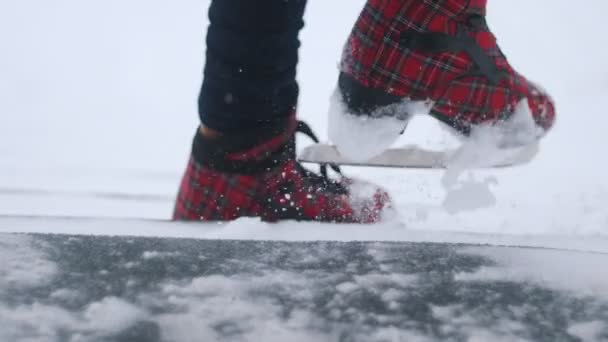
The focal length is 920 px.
Operator: What distance separates the snow chunk at pixel <369, 127> from the camera (millimeters)? No need to be exact. Digits only.
Robot: 1085
Operator: I'm wondering how far the skate ankle cuff at pixel <247, 149> is from the red plaid ice skate at pixel <268, 183>. Report lengths in millimeters. No need to be exact. Digits only.
Robot: 51
Operator: How long would a straight line from the snow chunk at pixel <369, 127> to the ice skate blade at pixel <416, 158> be (millimeters)? No need to be exact. Digits only.
Robot: 181
Operator: Can you tell how far the black skate lace at pixel <322, 166> is from the camera (millimeters)? No need to be exact. Digits only.
Robot: 1158
Operator: Hey, which is nearer the camera, the skate ankle cuff at pixel <247, 149> or the ice skate blade?
Robot: skate ankle cuff
Operator: How far away from the viewer does the red plaid ice skate at pixel <268, 183> sit (millimeters)? No need to be exact. Digits only.
Robot: 1010
